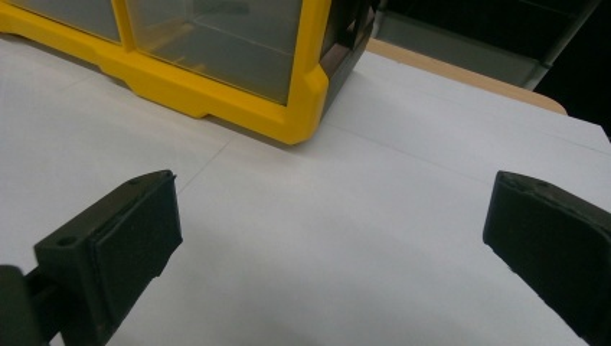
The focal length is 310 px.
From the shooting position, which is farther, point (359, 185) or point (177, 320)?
point (359, 185)

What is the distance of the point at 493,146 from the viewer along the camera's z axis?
0.805 feet

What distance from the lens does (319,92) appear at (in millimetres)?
165

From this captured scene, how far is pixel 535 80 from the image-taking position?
127.9 cm

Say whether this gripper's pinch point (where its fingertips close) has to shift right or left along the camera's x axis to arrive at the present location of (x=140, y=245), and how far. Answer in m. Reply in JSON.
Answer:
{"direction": "left", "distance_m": 0.044}

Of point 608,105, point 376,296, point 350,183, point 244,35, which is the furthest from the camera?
point 608,105

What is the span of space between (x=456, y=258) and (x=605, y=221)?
4.26 inches

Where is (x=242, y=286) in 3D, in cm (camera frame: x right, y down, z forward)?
(-2.7, 4.9, 13.6)

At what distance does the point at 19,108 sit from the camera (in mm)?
189

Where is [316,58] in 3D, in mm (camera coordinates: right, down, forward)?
(6, -58, 158)

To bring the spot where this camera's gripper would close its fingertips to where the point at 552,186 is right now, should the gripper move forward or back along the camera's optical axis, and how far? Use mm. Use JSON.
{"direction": "back", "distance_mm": 34}

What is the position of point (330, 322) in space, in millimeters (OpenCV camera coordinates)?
(11, 63, 132)

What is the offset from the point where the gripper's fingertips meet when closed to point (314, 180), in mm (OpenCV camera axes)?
(-3, -2, 76)

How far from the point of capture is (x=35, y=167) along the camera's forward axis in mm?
161

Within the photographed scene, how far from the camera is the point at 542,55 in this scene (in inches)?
49.42

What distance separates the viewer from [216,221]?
0.515ft

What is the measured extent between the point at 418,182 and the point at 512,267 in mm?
124

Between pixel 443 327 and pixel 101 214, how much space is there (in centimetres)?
14.0

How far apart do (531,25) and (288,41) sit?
4.865 ft

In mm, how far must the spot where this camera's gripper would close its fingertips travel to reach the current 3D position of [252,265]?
58

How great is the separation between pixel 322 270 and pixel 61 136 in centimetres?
16.6

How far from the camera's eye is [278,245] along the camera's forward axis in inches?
6.03

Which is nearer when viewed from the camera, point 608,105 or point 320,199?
point 320,199

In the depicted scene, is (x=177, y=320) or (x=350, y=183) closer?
(x=177, y=320)

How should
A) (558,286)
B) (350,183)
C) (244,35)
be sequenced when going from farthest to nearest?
(350,183) > (244,35) > (558,286)

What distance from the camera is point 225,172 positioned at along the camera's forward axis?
0.181m
